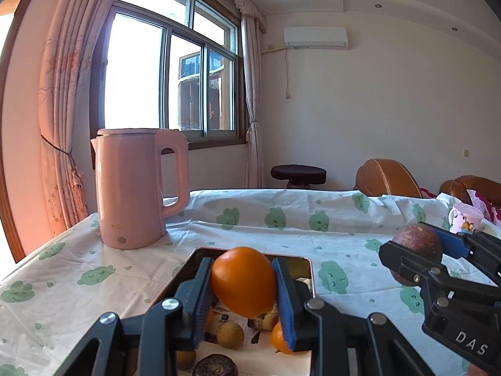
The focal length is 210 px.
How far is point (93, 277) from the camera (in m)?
0.256
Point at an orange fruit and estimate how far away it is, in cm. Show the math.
Position in the image: (242, 276)
Endpoints: (214, 293), (274, 272)
Span in the image = √((274 - 214)² + (293 - 272)²) = 64 px
Real span ≈ 3.2 cm
Distance from the camera = focal length × real span / span in the image = 210 × 3.2 / 64 = 10.5 cm
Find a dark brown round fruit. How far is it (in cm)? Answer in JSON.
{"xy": [215, 373], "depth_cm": 12.7}
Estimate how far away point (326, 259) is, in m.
0.317
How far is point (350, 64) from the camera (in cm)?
184.6
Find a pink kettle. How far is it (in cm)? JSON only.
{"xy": [132, 211], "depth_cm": 33.7}
